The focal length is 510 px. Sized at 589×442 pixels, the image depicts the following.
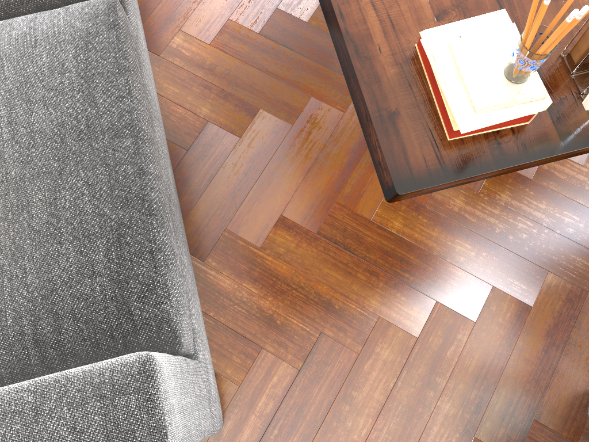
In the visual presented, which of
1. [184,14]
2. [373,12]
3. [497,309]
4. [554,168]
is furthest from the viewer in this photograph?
[184,14]

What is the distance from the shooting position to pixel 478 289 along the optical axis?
1.63m

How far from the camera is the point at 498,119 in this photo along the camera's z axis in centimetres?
90

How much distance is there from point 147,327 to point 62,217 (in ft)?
1.19

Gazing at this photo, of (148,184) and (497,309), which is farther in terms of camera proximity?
(497,309)

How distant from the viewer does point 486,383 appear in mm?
1544

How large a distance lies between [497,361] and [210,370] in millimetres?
871

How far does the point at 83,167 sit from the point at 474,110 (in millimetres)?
981

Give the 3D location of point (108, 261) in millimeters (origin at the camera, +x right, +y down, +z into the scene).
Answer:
(-462, 73, 1271)

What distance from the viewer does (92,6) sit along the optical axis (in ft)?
4.98

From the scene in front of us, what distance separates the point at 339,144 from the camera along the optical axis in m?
1.78

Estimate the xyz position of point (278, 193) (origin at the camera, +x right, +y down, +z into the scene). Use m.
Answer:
(-0.05, -0.13, 1.73)

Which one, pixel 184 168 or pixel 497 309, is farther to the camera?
pixel 184 168

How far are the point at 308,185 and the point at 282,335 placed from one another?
509mm

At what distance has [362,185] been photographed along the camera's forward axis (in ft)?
5.69

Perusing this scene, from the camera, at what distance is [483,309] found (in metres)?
1.61

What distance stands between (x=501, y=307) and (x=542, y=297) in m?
0.14

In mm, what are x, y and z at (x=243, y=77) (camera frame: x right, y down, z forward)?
(-188, -565, 1863)

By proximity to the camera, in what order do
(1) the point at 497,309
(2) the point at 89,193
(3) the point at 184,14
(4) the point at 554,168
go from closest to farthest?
(2) the point at 89,193
(1) the point at 497,309
(4) the point at 554,168
(3) the point at 184,14

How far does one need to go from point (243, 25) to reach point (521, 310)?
4.63 feet

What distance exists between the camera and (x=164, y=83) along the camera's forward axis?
186cm

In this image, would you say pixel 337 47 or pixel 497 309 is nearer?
pixel 337 47

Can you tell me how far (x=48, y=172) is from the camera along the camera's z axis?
1335mm
